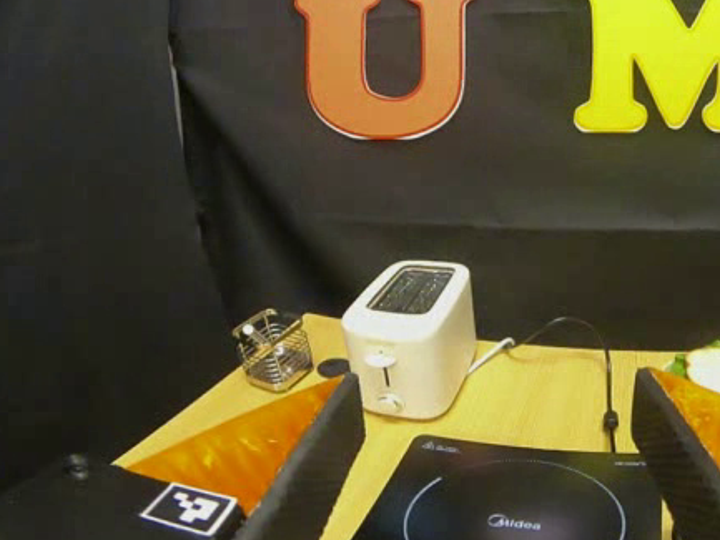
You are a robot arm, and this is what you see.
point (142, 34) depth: 0.769 meters
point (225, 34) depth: 0.833 meters
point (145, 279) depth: 0.904 meters
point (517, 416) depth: 0.619 meters
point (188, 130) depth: 0.903 meters
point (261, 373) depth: 0.702 meters
